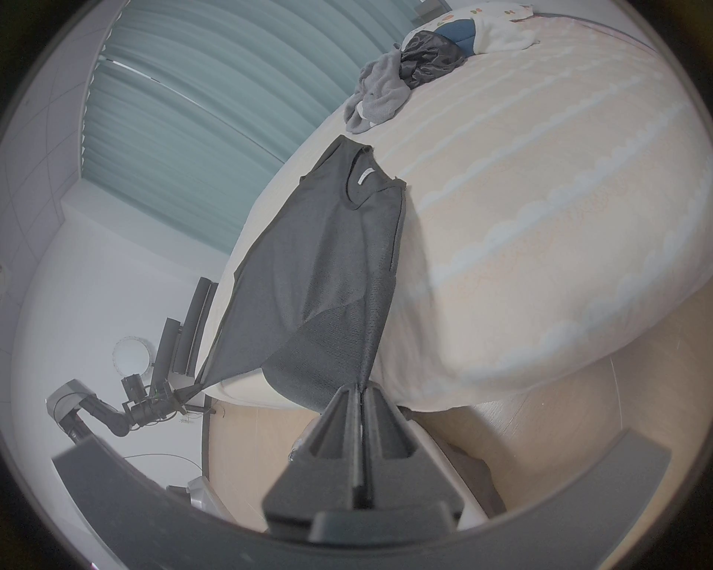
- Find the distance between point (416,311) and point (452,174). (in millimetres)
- about 140 millimetres
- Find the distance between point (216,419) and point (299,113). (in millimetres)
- about 2982 millimetres
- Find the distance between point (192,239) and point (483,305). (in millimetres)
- about 3054 millimetres
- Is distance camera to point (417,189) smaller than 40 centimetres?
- yes
